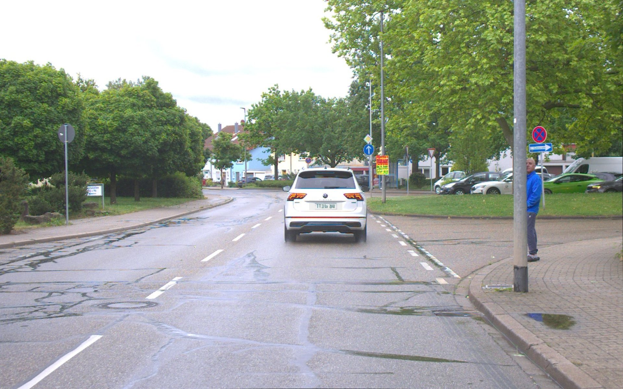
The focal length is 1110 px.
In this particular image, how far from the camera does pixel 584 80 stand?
41.6 m

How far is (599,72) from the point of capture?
3992cm

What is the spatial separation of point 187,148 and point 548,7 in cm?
2040

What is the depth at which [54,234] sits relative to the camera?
2817 cm

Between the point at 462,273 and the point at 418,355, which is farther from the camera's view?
the point at 462,273

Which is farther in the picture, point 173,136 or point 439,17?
point 173,136

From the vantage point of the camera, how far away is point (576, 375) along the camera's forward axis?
8.06m

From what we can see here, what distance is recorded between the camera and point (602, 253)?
1941cm

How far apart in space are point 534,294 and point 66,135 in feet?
103

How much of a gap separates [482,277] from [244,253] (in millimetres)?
6596

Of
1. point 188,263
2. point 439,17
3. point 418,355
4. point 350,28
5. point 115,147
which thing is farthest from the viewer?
point 350,28

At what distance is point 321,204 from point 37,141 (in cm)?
2119

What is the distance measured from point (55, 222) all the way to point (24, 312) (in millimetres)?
20928

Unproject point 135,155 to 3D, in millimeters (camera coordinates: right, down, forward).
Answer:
(-7855, -1592, 50299)

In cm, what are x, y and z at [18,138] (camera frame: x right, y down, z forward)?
(-1078, -192, 4127)

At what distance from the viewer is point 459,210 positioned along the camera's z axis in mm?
40009

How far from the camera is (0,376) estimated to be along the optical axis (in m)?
8.39

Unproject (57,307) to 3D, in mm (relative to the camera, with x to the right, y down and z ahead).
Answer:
(-2900, 1334, 12802)

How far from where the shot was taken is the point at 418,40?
46081 mm

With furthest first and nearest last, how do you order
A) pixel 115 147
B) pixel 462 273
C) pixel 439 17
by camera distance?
pixel 115 147 → pixel 439 17 → pixel 462 273

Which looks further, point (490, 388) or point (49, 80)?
point (49, 80)

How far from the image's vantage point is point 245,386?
314 inches

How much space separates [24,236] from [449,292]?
52.0 feet
